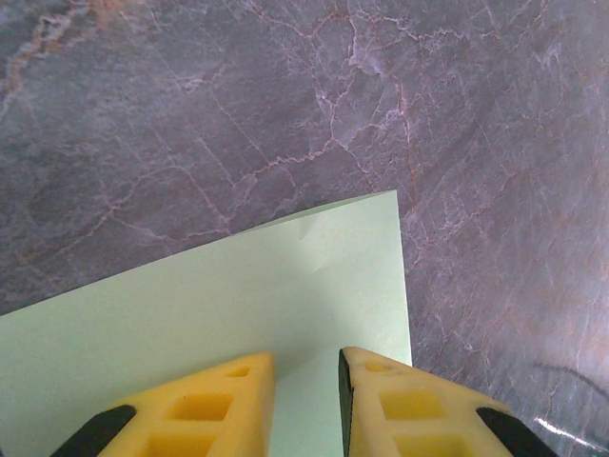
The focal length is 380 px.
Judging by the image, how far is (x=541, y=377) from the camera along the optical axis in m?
0.212

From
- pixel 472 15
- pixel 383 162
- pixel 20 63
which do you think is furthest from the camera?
pixel 472 15

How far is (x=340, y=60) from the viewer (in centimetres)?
10.4

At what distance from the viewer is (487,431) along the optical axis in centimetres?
5.5

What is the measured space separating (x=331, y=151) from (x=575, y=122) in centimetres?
19.3

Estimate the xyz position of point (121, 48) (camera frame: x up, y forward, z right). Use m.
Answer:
(0.035, 0.071, -0.034)

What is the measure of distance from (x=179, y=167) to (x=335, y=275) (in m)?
0.051

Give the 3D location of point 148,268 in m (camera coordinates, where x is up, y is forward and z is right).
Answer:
(-0.008, 0.076, -0.031)

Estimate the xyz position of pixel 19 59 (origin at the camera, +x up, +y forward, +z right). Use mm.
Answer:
(28, 62, -47)

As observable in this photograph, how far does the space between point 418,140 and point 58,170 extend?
0.348 ft

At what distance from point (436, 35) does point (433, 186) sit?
0.053 m

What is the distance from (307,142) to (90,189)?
0.175 ft

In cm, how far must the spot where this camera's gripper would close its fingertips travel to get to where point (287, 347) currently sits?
0.7

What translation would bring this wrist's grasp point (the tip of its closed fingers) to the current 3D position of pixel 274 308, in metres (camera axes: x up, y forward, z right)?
(0.015, 0.001, -0.008)

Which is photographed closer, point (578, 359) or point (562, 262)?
point (562, 262)

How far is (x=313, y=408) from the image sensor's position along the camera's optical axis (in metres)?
0.106

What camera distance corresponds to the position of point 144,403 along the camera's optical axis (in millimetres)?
68

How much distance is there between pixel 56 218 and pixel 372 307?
0.285 feet

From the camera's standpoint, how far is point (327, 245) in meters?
0.103

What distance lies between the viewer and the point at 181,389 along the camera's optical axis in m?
0.073

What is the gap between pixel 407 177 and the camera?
12.6 cm

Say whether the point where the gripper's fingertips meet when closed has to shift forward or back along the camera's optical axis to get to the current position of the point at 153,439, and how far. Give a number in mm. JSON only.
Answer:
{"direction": "back", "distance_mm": 34}

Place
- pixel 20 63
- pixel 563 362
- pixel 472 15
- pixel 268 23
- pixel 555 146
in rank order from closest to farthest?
pixel 20 63, pixel 268 23, pixel 472 15, pixel 555 146, pixel 563 362

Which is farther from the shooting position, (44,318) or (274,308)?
(274,308)

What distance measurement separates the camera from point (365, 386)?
2.75 inches

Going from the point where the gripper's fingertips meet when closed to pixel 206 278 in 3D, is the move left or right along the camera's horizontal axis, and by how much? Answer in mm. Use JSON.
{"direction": "left", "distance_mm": 22}

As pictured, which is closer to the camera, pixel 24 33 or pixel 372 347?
pixel 24 33
